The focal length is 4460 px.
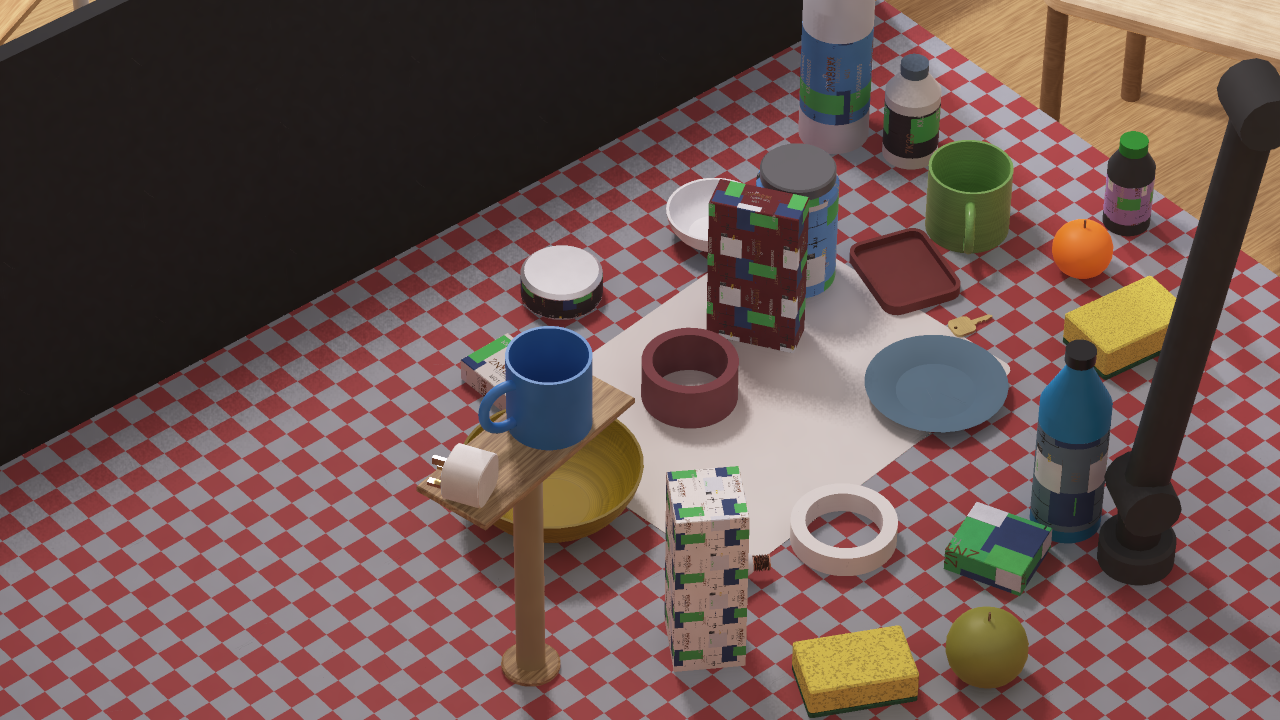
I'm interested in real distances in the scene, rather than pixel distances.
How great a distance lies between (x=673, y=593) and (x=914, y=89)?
2.581 ft

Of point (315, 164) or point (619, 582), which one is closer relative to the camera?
point (619, 582)

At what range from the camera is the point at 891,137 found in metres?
4.751

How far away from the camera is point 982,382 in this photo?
14.787 feet

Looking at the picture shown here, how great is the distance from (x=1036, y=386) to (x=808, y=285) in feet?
0.860

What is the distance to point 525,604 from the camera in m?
4.149

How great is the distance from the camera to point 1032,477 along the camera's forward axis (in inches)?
173.93

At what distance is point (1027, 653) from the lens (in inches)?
164.72

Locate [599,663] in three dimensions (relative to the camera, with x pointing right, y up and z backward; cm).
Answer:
(-3.8, -28.8, -422.7)

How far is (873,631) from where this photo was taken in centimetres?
421.0

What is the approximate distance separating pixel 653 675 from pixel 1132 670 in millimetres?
454

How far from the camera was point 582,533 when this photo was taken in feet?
14.096

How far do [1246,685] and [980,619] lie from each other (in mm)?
265

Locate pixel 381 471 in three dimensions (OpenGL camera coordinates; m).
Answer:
(-0.256, -0.111, -4.420)

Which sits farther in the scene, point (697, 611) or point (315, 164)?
point (315, 164)

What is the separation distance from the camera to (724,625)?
418.5 centimetres

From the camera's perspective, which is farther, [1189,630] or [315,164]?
[315,164]
